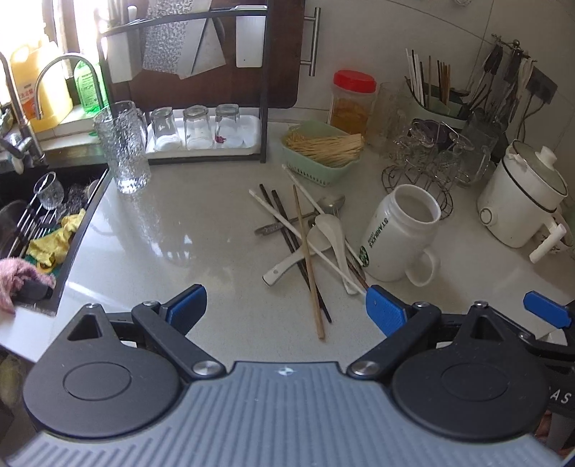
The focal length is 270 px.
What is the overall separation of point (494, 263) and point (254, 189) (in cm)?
49.1

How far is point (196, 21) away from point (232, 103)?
0.206 metres

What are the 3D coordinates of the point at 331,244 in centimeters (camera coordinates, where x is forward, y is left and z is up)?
(39.9, -6.6, -2.6)

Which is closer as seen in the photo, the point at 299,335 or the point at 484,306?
the point at 484,306

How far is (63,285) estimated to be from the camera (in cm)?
30.7

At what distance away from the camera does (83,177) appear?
20.04 inches

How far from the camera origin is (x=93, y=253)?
352 mm

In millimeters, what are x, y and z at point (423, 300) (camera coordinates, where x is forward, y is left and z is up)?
(359, -206, -111)

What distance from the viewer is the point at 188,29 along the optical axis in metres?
0.315

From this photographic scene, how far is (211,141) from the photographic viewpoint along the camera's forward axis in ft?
1.703

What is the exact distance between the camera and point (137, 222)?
40.2 cm

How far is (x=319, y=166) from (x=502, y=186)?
382 millimetres

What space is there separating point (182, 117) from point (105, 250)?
1.023ft

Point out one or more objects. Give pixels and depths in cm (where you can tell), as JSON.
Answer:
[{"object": "glass pitcher", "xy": [122, 151]}, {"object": "red-lidded jar", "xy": [352, 101], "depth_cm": 50.1}, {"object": "sink", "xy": [43, 223]}, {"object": "metal spoon", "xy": [332, 203], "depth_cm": 44.1}]

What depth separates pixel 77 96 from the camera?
56.5 cm

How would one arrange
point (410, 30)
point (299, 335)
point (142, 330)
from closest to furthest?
point (142, 330) → point (299, 335) → point (410, 30)

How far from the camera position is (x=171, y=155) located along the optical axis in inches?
19.37

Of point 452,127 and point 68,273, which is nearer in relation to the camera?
point 68,273
